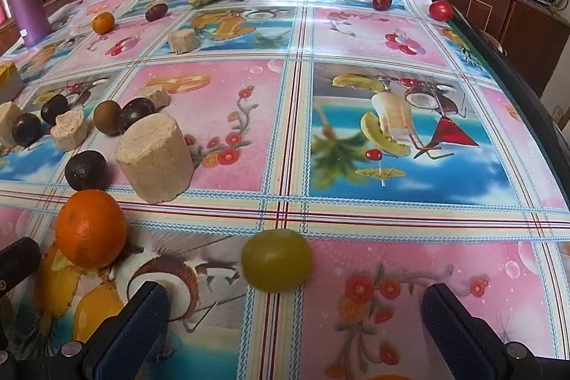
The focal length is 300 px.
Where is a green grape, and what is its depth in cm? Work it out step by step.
Location: (277, 260)
Edge pixels: (239, 261), (314, 261)
Apparent size = 314 − 239 = 75 px
True size ≈ 2.7 cm
Distance from the camera = focal length × true size ÷ apparent size = 300 × 2.7 ÷ 75 = 10.8 cm
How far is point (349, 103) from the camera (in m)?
0.184
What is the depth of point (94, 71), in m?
0.226
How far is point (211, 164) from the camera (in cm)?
15.3
